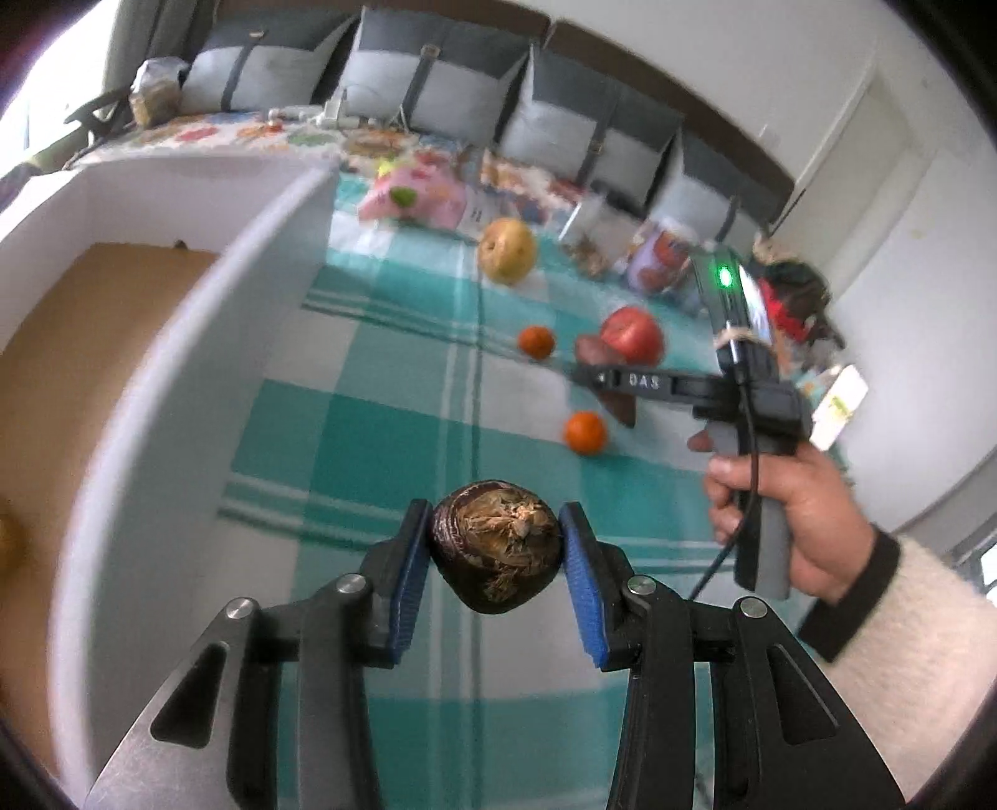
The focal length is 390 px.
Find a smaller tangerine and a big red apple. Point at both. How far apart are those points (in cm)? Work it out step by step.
Smaller tangerine: at (586, 437), depth ≈ 27.0 cm
Big red apple: at (631, 330), depth ≈ 32.8 cm
Difference in the image plane ≈ 10.9 cm
Depth difference = 32.8 − 27.0 = 5.8 cm
Straight-line distance = √(difference in the image plane² + depth difference²) = √(10.9² + 5.8²) = 12.3 cm
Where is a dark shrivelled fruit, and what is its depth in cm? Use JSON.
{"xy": [496, 538], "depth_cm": 10.3}
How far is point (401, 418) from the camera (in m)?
0.24
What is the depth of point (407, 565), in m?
0.08
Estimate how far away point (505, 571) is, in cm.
10.1
